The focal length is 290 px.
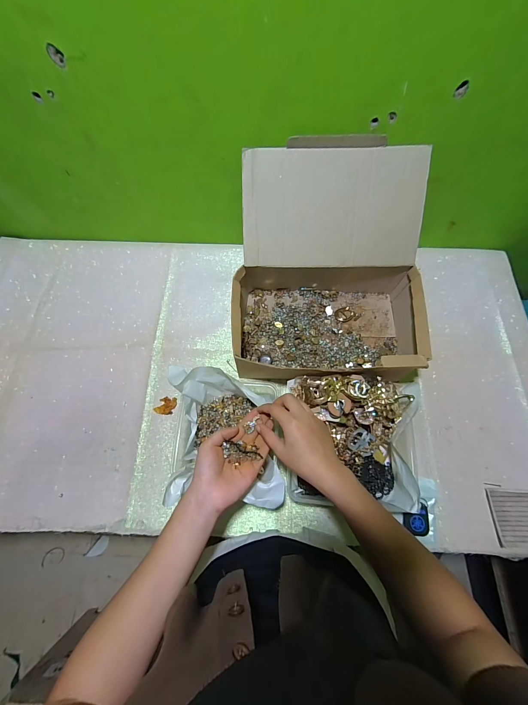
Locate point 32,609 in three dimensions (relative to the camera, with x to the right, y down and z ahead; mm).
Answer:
(-787, 875, 980)

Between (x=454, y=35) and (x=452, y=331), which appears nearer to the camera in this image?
(x=454, y=35)

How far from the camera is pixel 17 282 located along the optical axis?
63.5cm

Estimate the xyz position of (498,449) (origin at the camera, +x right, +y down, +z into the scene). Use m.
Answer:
(0.408, 0.168, 0.500)

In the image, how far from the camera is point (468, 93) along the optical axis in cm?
40.5

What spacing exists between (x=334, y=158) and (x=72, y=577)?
4.871ft

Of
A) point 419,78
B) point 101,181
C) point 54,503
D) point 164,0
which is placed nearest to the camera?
point 164,0

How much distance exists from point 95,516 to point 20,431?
21.9 cm

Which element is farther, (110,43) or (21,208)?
(21,208)

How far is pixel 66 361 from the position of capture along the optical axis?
0.576 metres

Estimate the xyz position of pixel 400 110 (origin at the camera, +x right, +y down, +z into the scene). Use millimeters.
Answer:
(202, -359, 428)

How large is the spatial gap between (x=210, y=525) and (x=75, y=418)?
14.11 inches

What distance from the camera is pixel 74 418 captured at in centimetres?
53.8

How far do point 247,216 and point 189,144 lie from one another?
0.148m

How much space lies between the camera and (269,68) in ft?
1.310

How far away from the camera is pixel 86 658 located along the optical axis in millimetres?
264

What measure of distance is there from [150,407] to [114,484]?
139 millimetres

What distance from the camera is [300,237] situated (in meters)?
0.519

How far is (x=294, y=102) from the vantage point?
431 mm

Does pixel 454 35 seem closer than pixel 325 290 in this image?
Yes

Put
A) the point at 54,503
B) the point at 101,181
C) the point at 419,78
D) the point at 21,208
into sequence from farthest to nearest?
1. the point at 21,208
2. the point at 101,181
3. the point at 54,503
4. the point at 419,78

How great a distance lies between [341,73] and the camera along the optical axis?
40.3 centimetres

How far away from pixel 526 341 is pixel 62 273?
3.239 ft
